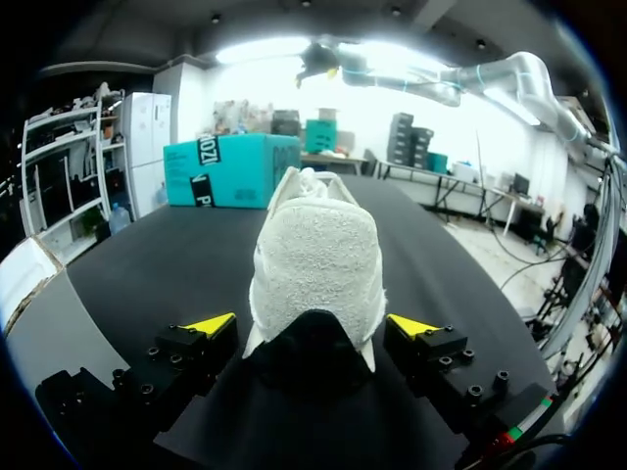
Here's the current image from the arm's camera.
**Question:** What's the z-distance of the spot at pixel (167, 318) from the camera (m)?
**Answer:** Close to 0.146 metres.

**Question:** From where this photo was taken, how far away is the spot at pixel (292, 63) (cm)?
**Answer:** Somewhere near 235.8 centimetres.

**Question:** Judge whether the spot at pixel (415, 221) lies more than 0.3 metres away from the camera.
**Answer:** Yes.

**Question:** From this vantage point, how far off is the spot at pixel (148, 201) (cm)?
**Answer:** The camera is 219.5 centimetres from the spot at pixel (148, 201).

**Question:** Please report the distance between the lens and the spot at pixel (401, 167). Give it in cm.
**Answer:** The spot at pixel (401, 167) sits about 242.0 centimetres away.

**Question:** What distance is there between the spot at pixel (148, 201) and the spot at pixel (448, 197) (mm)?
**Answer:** That's roughly 4748 millimetres.

